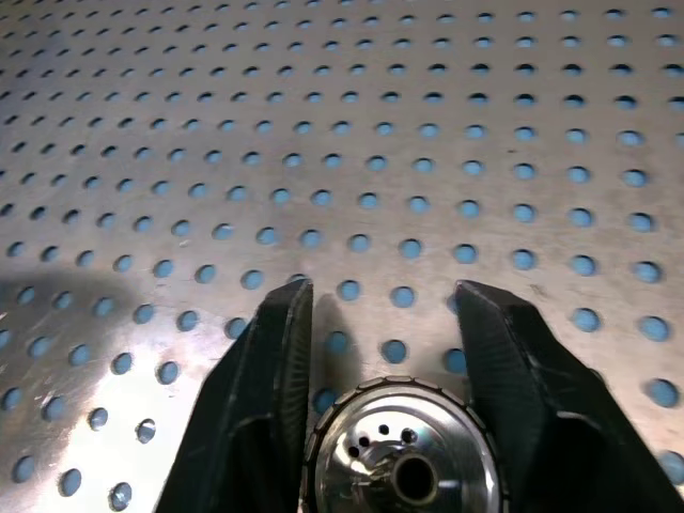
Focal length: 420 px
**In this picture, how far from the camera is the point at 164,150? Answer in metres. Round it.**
0.16 m

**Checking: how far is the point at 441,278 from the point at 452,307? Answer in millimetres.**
8 mm

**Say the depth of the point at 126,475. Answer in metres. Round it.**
0.11 m

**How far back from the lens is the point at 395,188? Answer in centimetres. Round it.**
13 cm

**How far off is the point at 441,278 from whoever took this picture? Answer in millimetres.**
117 mm

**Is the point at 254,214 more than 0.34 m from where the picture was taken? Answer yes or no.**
No

